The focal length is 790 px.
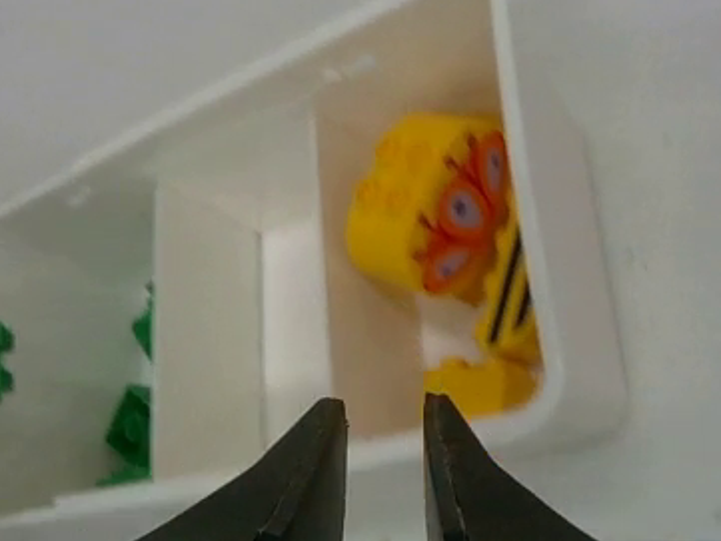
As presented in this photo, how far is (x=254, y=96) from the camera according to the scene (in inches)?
11.22

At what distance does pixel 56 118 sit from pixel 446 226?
1.218ft

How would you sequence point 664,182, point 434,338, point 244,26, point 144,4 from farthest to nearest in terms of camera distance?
1. point 144,4
2. point 244,26
3. point 434,338
4. point 664,182

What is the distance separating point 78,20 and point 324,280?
38.1 centimetres

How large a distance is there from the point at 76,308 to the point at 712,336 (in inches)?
11.63

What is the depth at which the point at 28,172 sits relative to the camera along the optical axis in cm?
54.6

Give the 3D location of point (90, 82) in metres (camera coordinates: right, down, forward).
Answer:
(-0.173, -0.120, 0.525)

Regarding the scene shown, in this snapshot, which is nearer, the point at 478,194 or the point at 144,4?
the point at 478,194

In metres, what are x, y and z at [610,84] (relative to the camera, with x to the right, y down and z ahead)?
(0.095, -0.070, 0.296)

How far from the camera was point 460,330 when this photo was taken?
11.92 inches

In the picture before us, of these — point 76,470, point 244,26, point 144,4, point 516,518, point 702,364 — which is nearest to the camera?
point 516,518

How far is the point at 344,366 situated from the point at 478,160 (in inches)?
3.19

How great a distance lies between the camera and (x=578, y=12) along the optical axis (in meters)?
0.313

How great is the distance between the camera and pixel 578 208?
10.22 inches

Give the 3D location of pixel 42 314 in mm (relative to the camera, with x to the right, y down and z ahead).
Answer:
(-151, 21, 385)

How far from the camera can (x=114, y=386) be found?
0.402 meters

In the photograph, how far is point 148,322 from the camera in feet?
1.342

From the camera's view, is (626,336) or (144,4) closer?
(626,336)

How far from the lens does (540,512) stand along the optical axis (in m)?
0.089

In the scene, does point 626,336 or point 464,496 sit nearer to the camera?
point 464,496

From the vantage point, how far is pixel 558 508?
0.876 ft

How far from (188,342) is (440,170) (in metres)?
0.134

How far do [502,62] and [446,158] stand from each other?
0.047m
